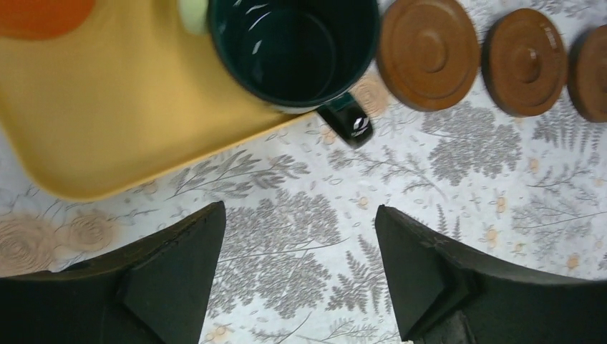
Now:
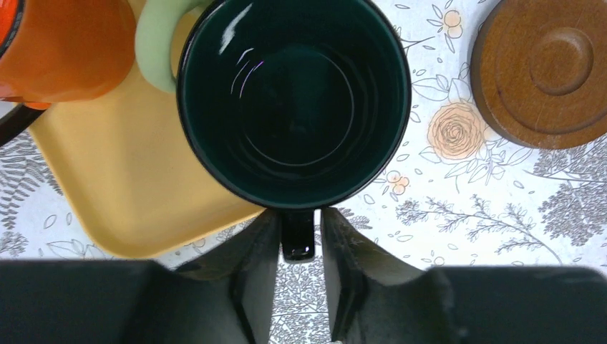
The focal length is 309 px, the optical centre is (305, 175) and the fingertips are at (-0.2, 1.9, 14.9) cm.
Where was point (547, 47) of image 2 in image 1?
[421, 41]
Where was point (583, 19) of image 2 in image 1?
[439, 24]
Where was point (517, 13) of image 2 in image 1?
[402, 14]
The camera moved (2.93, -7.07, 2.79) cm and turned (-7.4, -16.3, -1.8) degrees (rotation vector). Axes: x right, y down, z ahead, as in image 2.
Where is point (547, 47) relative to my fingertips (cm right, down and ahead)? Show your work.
Match in image 1: (421, 41)
Lens distortion: small
Without the rotation = (421, 41) rotated by (7.4, 16.3, 1.8) degrees = (558, -34)
Parallax in y = -34 - 47 = -81 px
Pixels from centre = -34 - 175 = -209 px
Depth = (focal length * move down - pixels from centre * move ahead) / parallax = (309 * (-7.07) - (-209) * 2.79) / (-81) = (-2184.63 - (-583.11)) / (-81) = -1601.52 / (-81) = 19.8 cm
Right of the camera ~ 15.8 cm
Down from the camera ~ -8.3 cm
From the fingertips = (right, down, depth) - fingertips = (15.8, -8.3, 19.8) - (-0.2, 1.9, 14.9) = (16.0, -10.2, 4.9) cm
Is that point where the fingertips would close? no
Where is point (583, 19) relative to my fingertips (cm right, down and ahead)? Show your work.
Match in image 1: (439, 24)
Lens distortion: small
Without the rotation = (439, 24) rotated by (7.4, 16.3, 1.8) degrees = (589, -61)
Parallax in y = -61 - 19 = -80 px
Pixels from centre = -61 - 175 = -236 px
Depth = (focal length * move down - pixels from centre * move ahead) / parallax = (309 * (-7.07) - (-236) * 2.79) / (-80) = (-2184.63 - (-658.44)) / (-80) = -1526.19 / (-80) = 19.1 cm
Right of the camera ~ 17.4 cm
Down from the camera ~ -9.8 cm
From the fingertips = (right, down, depth) - fingertips = (17.4, -9.8, 19.1) - (-0.2, 1.9, 14.9) = (17.6, -11.7, 4.2) cm
Is that point where the fingertips would close? no
